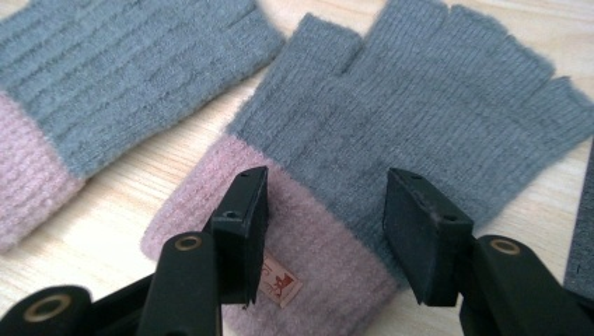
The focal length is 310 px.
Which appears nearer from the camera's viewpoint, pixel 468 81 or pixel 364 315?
pixel 364 315

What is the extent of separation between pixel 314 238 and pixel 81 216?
98 mm

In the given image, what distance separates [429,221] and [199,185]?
73 mm

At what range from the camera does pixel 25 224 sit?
0.12 meters

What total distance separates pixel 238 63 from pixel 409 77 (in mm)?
72

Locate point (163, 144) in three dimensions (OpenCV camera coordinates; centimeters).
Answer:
(-5.7, -1.0, 13.0)

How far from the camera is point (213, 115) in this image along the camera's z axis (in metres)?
0.13

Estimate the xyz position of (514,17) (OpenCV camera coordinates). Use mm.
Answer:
(93, -64, 129)

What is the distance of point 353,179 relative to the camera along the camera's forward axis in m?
0.11

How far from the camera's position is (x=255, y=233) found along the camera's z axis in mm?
74

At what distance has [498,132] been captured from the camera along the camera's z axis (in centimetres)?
11.8

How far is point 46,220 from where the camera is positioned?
0.416 feet

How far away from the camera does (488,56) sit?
0.13 metres

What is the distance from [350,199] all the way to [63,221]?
0.388ft

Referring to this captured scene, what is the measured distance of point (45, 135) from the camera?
119mm

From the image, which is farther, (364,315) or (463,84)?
(463,84)
